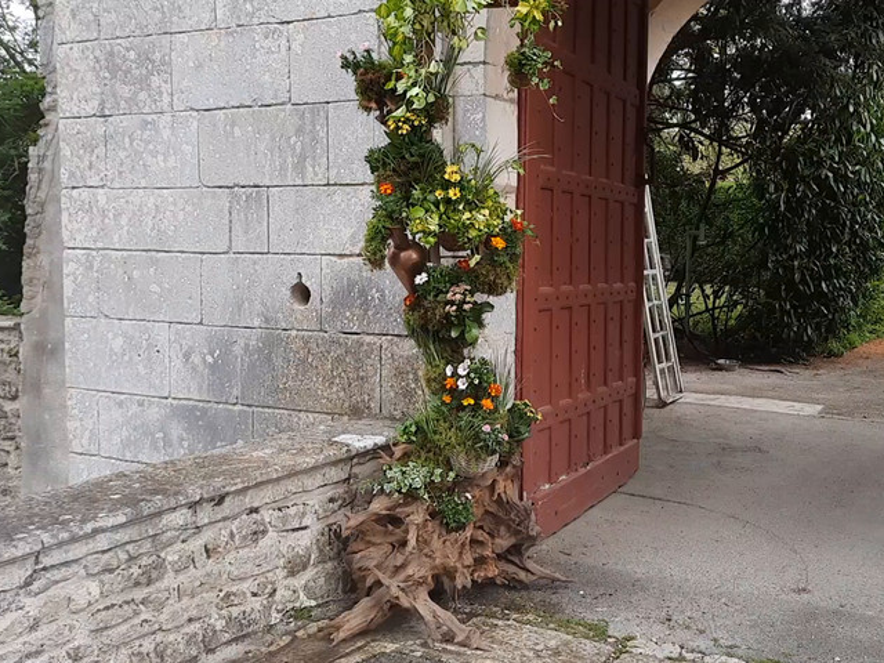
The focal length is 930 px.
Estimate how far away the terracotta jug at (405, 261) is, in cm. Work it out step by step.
Edge pixels: (394, 228), (409, 294)
True size ≈ 23.1 cm
Size in pixels = √((409 − 394)² + (294 − 228)²) = 68 px
Distance from the camera = focal length × true size / size in pixels = 930 × 23.1 / 68 = 315.9 cm
